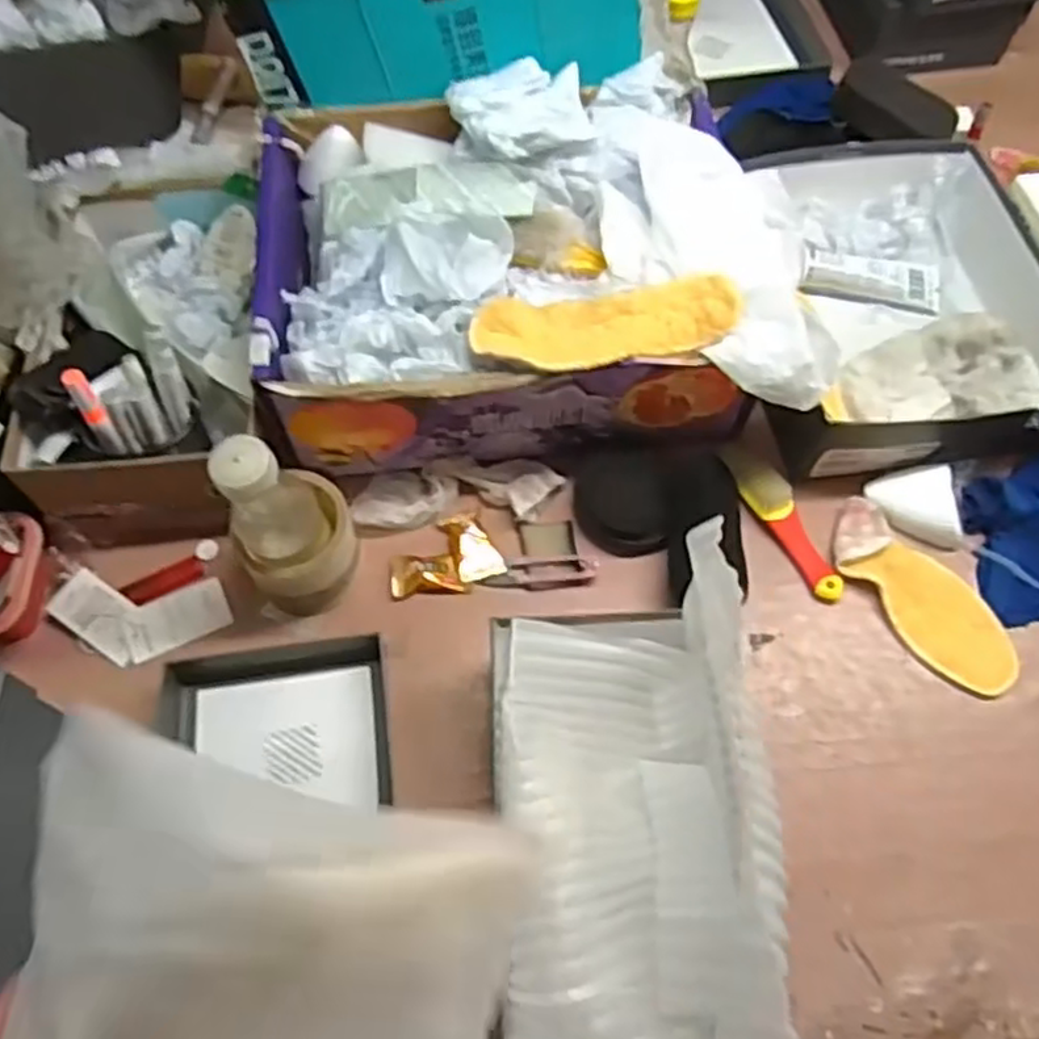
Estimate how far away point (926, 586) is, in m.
0.69
